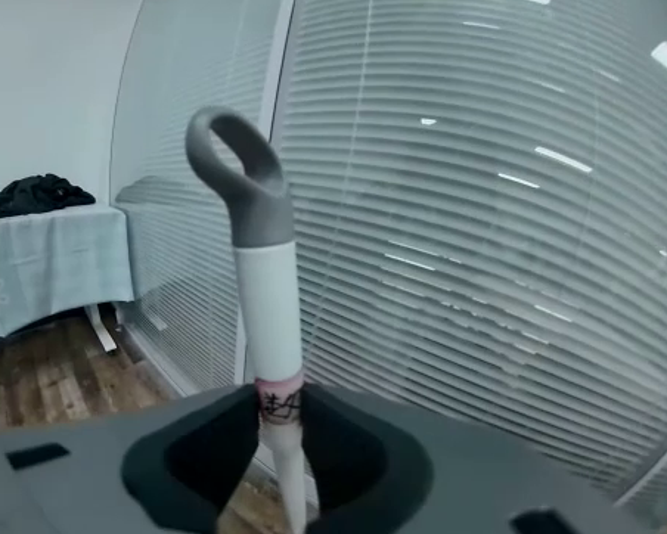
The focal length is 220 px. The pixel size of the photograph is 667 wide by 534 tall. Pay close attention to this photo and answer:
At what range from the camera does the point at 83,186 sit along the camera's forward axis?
746 millimetres

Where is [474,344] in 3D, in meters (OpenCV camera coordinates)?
(0.224, 0.117, 0.323)

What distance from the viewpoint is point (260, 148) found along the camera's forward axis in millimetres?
69

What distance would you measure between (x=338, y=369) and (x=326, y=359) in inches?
1.24

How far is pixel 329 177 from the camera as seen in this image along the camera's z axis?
1.201 ft

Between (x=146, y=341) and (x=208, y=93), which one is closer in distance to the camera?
(x=208, y=93)

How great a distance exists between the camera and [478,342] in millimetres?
320

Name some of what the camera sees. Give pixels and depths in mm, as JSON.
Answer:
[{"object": "white broom handle", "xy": [264, 281], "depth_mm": 78}]

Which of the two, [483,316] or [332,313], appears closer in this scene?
[483,316]

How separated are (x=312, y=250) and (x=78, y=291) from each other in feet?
3.359

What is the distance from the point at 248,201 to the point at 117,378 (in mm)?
1250

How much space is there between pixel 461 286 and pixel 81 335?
1690 millimetres

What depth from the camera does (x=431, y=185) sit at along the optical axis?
0.311 meters

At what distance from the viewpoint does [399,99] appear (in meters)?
0.299

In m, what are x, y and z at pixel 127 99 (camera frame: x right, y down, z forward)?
(-0.868, -0.781, 0.589)

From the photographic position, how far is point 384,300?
370mm

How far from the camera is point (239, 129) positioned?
61 millimetres

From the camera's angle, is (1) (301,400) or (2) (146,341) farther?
(2) (146,341)
